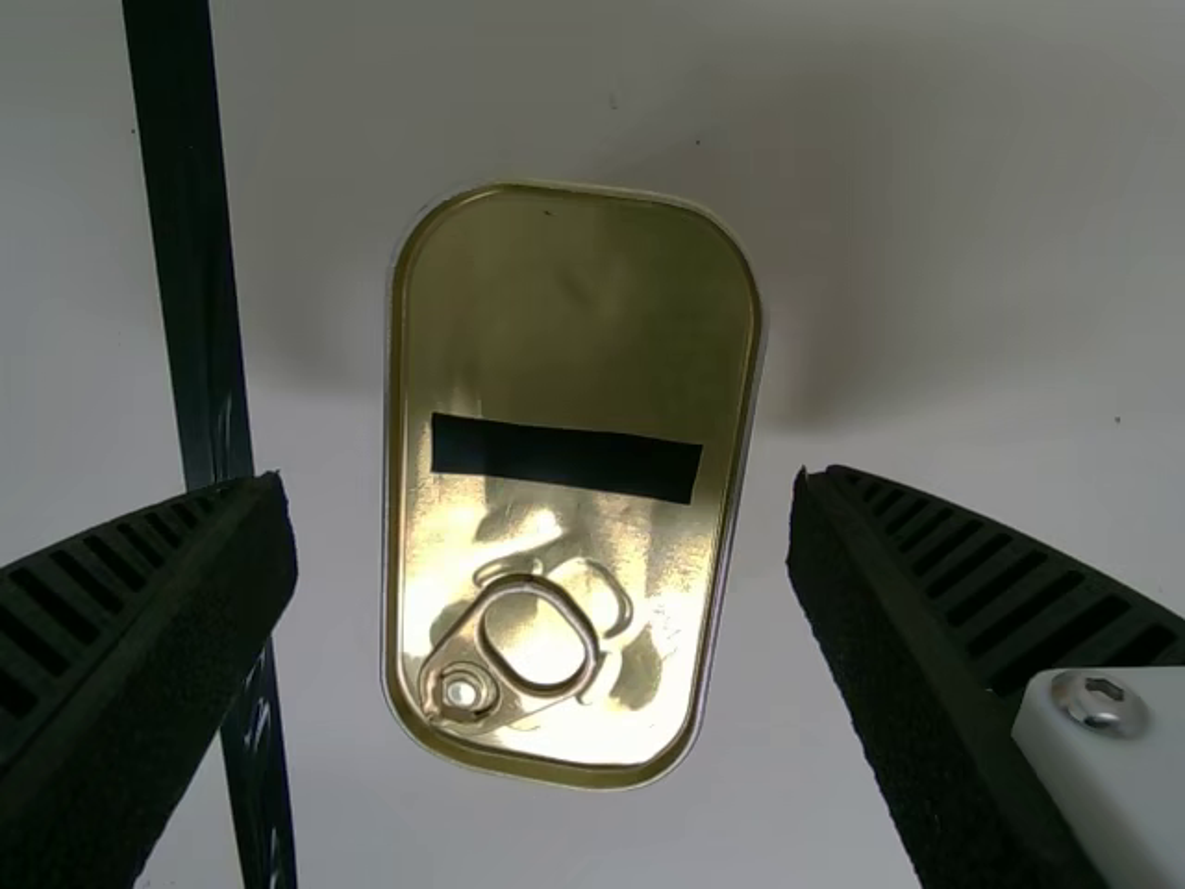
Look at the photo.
What's the biggest dimension of the SPAM tin seen at x=571, y=332 in mm?

101

Compared to 130 mm, is the SPAM tin seen at x=571, y=332 wider? Reply YES or NO.

NO

